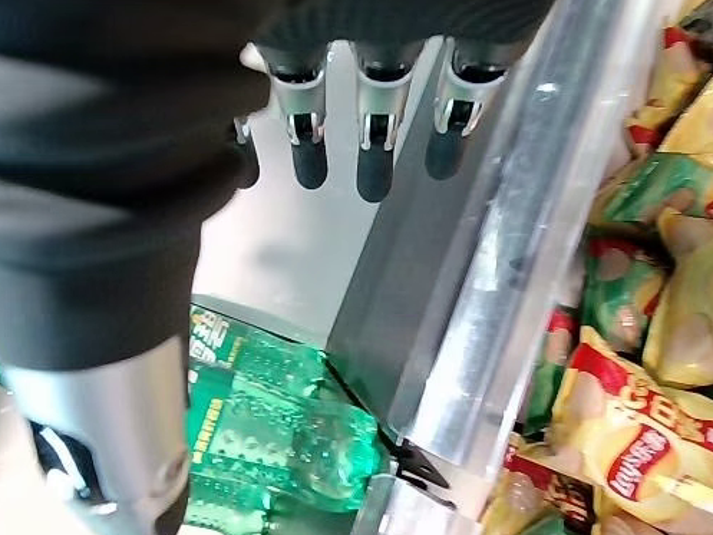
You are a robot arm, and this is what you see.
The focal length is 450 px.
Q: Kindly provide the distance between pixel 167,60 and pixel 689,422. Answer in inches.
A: Around 15.8 in.
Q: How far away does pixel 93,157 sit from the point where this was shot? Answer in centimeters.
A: The depth is 4.5 cm.
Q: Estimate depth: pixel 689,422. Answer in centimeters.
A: I'd say 33.6 cm.
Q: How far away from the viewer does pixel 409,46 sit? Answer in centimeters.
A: The camera is 12.8 cm from pixel 409,46.
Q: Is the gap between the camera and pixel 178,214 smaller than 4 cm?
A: No
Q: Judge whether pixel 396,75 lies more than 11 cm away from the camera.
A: Yes
